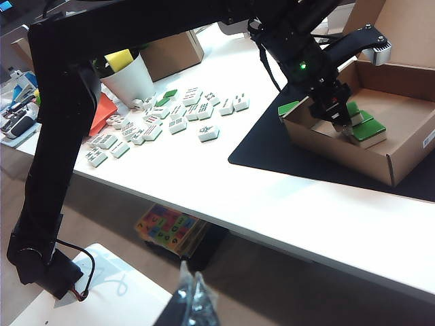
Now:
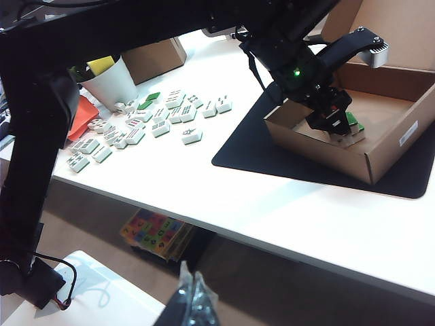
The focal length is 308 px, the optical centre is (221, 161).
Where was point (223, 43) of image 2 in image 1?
[240, 41]
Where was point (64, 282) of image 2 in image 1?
[82, 273]
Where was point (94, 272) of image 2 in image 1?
[110, 264]
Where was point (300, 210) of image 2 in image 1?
[317, 210]
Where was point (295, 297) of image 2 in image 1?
[307, 299]
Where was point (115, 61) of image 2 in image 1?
[133, 58]
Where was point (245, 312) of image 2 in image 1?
[256, 311]
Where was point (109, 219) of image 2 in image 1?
[124, 213]
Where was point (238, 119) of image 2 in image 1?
[255, 118]
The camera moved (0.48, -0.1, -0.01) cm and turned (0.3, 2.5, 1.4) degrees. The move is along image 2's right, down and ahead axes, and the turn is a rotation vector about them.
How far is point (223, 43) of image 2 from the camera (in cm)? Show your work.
Match in image 1: (240, 41)
Lens distortion: small
With the camera's turn undone = (240, 41) rotated by (-0.3, -2.5, -1.4) degrees = (224, 43)
Shift in x = 224 - 223 = 1 px, too small to triangulate
Depth by eye ≈ 109.3 cm
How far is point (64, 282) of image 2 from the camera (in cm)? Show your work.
Match in image 1: (82, 273)
Lens distortion: small
With the camera's turn undone = (82, 273) rotated by (-0.3, -2.5, -1.4) degrees = (68, 281)
Shift in x = 68 - 64 = 4 px, too small to triangulate
Depth by eye ≈ 55.7 cm
